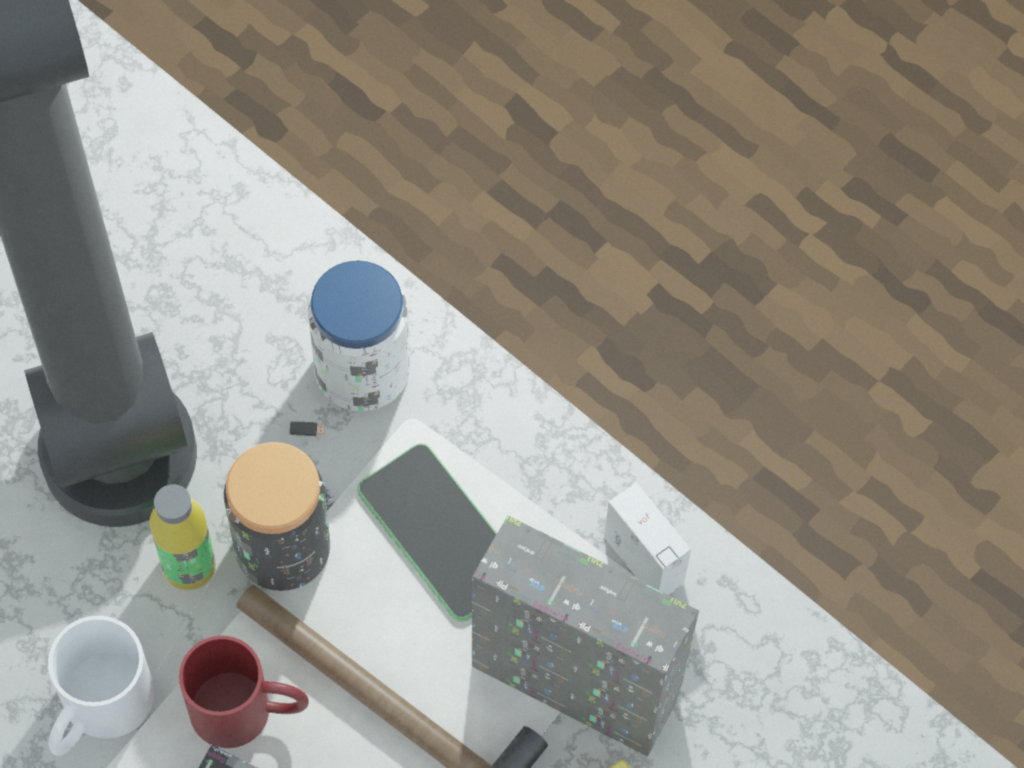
[request] From this photo, how wide is the jar @ (277, 516)?
[reply] Around 0.08 m, I'd say.
[request] Tell me how far into the scene the box @ (646, 541) sits, measured from the camera.
[reply] That's 2.35 m.
[request] What's the straight distance from the mug @ (98, 681) over to the jar @ (277, 516)?
[reply] Looks like 0.23 m.
